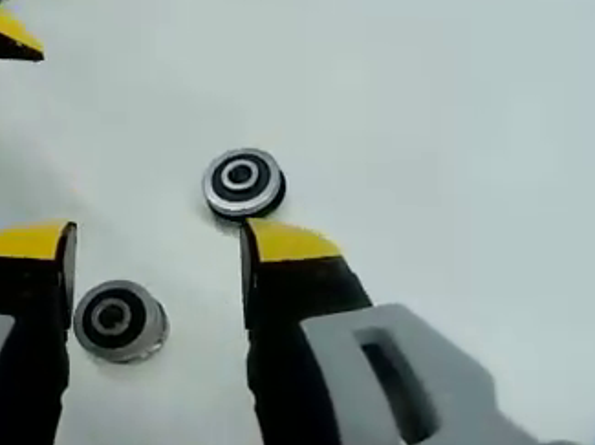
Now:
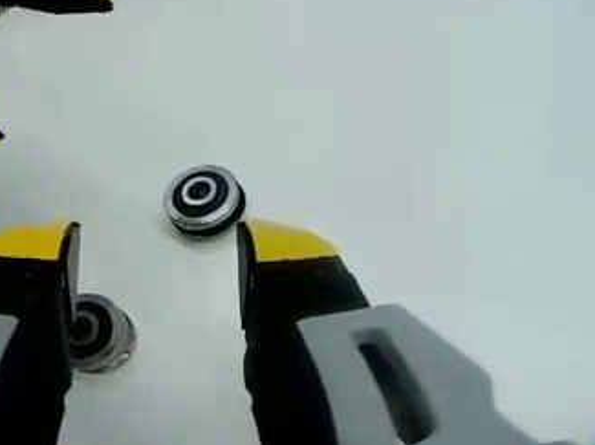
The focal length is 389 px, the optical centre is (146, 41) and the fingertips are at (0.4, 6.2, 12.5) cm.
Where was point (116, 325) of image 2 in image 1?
[149, 313]
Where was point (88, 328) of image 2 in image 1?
[119, 317]
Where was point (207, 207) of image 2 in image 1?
[248, 192]
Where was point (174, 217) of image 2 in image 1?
[213, 201]
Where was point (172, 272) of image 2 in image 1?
[209, 259]
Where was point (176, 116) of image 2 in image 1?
[211, 96]
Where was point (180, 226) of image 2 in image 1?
[218, 211]
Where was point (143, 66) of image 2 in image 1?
[174, 45]
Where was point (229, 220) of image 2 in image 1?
[269, 207]
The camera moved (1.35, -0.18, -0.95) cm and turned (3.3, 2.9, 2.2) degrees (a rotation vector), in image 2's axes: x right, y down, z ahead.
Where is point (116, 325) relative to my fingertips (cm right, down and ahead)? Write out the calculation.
Match in image 1: (149, 313)
Lens distortion: too large to triangulate
Estimated depth ≈ 14.3 cm
Right of the camera ≈ -1.4 cm
Down from the camera ≈ 12.9 cm
Offset = (right, down, depth) − fingertips = (-1.4, 12.9, 14.3) − (0.4, 6.2, 12.5) = (-1.8, 6.7, 1.8) cm
Between the fingers? no
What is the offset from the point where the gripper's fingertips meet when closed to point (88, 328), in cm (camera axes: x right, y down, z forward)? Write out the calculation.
Match in image 1: (119, 317)
Lens distortion: too large to triangulate
Estimated depth ≈ 14.3 cm
Right of the camera ≈ -2.7 cm
Down from the camera ≈ 13.3 cm
Offset = (right, down, depth) − fingertips = (-2.7, 13.3, 14.3) − (0.4, 6.2, 12.5) = (-3.1, 7.1, 1.8) cm
Between the fingers? no
